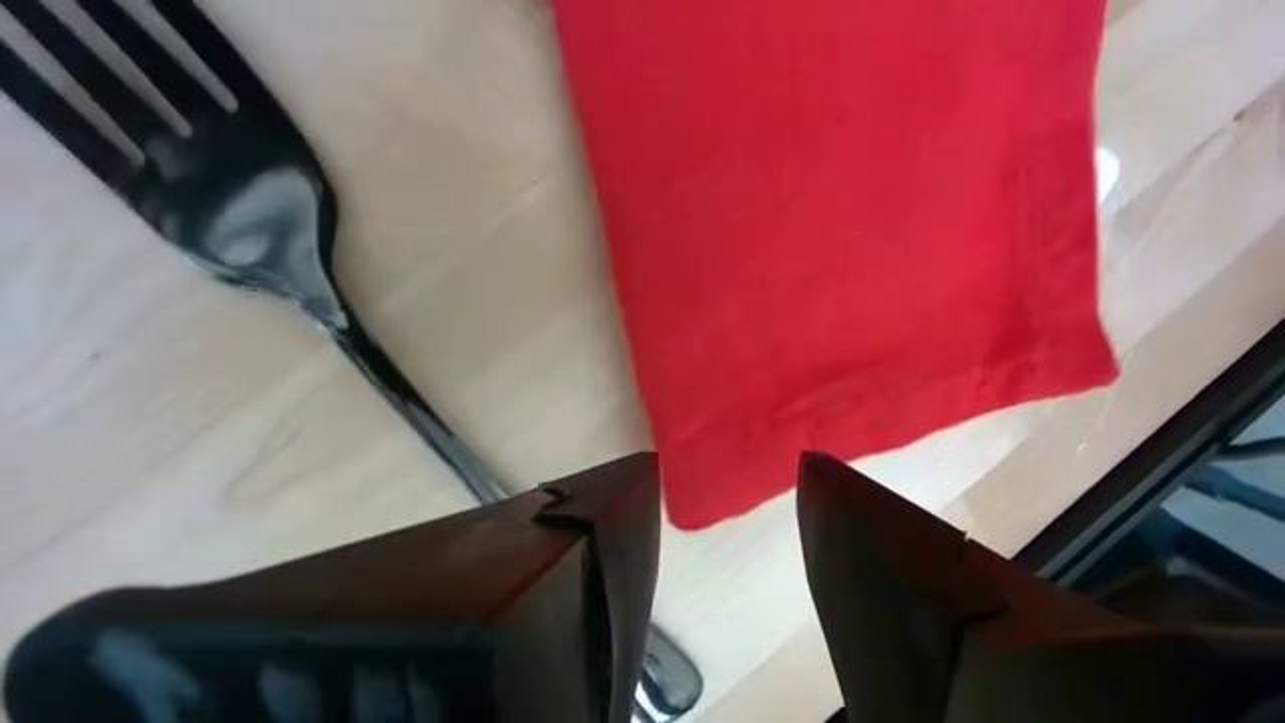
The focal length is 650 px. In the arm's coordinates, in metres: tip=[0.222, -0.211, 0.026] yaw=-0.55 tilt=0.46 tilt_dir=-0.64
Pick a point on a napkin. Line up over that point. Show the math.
Napkin: at (844, 221)
Going straight down, the gripper lands at: (619, 399)
Error right in the image ≈ 0.053 m
Error up in the image ≈ 0.035 m
Image right, in the arm's axes = (cos(yaw), sin(yaw)) = (cos(-0.55), sin(-0.55)) = (0.853, -0.523)
Image up, in the arm's axes = (-sin(yaw), cos(yaw)) = (0.523, 0.853)
Move = error right * image right + error up * image up = 0.053 * (0.853, -0.523) + 0.035 * (0.523, 0.853) = (0.064, 0.002) m
Goal = tip + move = (0.222, -0.211) + (0.064, 0.002) = (0.286, -0.209) m
Distance to move = sqrt(0.064^2 + 0.002^2) = 0.064 m
Lined up to begin with (within 0.02 m)? 0.064 >= 0.02, so no
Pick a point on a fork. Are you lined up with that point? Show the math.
Fork: at (264, 201)
Going straight down, the gripper lands at: (619, 399)
Error right in the image ≈ -0.059 m
Error up in the image ≈ 0.046 m
Image right, in the arm's axes = (cos(yaw), sin(yaw)) = (cos(-0.55), sin(-0.55)) = (0.853, -0.523)
Image up, in the arm's axes = (-sin(yaw), cos(yaw)) = (0.523, 0.853)
Move = error right * image right + error up * image up = -0.059 * (0.853, -0.523) + 0.046 * (0.523, 0.853) = (-0.026, 0.070) m
Goal = tip + move = (0.222, -0.211) + (-0.026, 0.070) = (0.196, -0.141) m
Distance to move = sqrt((-0.026)^2 + 0.070^2) = 0.075 m
Lined up (within 0.02 m)? 0.075 >= 0.02, so no
